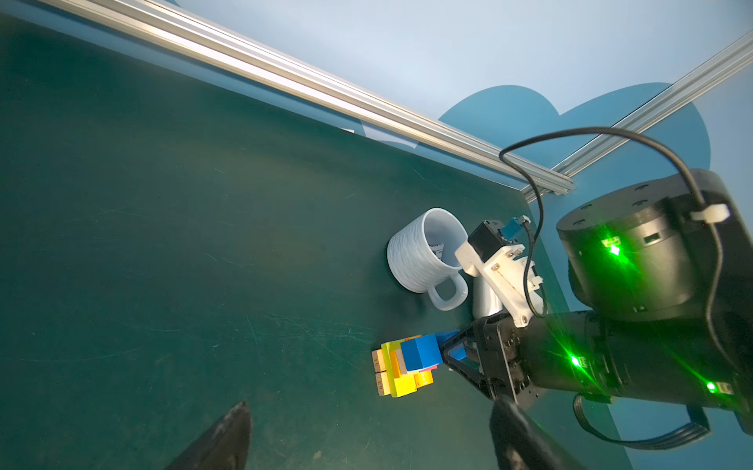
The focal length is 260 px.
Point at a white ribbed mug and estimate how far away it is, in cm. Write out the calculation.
Location: (424, 252)
Opposite edges: (408, 224), (464, 300)
Apparent span = √((464 − 408)² + (300 − 224)²) = 94 px
Real span ≈ 12.5 cm
Depth = focal length × real span / apparent span = 260 × 12.5 / 94 = 34.6 cm
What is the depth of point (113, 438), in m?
0.21
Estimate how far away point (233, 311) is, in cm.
28.5
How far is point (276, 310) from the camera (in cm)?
30.6
